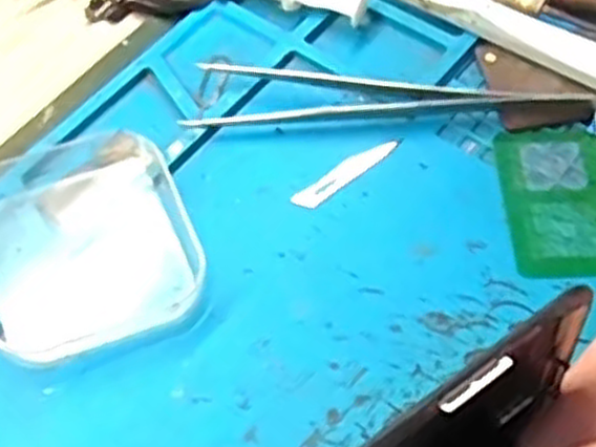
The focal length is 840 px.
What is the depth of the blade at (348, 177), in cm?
26.4
